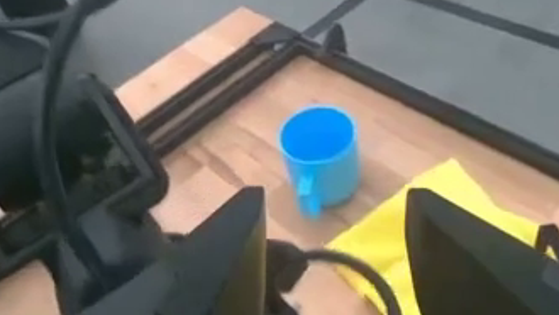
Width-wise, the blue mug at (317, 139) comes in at 8 cm.
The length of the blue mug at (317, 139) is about 12 cm.
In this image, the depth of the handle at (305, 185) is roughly 60 cm.
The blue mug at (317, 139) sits 67 cm from the camera.
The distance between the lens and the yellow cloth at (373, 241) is 59 cm.
